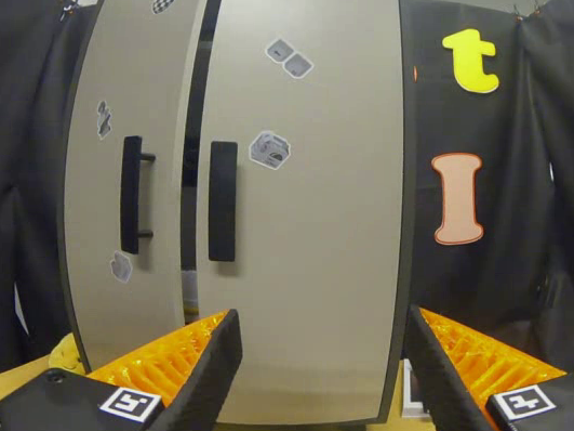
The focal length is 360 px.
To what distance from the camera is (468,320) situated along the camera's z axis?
1031 mm

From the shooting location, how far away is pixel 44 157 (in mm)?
961

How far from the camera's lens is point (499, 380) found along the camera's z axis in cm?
8.3

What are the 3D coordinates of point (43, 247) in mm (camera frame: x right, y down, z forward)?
(-854, 160, 989)

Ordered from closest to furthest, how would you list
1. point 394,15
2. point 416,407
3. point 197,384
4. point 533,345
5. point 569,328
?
point 197,384
point 394,15
point 416,407
point 569,328
point 533,345

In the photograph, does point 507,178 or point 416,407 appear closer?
point 416,407

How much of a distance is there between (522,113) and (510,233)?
46.2cm

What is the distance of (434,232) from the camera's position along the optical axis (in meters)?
1.026

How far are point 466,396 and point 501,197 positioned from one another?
1.106m

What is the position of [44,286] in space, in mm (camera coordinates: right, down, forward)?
(-859, 316, 981)

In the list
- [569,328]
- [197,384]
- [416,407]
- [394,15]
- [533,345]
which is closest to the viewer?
[197,384]

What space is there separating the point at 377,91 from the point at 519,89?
92.8 centimetres

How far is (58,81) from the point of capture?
0.938 metres

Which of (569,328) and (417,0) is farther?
(417,0)

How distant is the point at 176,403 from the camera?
8.4 centimetres

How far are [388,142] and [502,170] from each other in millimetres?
838

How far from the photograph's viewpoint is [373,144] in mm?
362

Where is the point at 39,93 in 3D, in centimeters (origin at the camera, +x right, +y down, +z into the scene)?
(-90.1, -43.6, 92.0)

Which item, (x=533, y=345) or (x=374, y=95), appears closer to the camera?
(x=374, y=95)

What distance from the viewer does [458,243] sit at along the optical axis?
101.4 centimetres

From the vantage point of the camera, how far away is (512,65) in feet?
2.946

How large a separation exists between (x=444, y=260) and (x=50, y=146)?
4.553 feet

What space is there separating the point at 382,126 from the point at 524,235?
2.955 feet
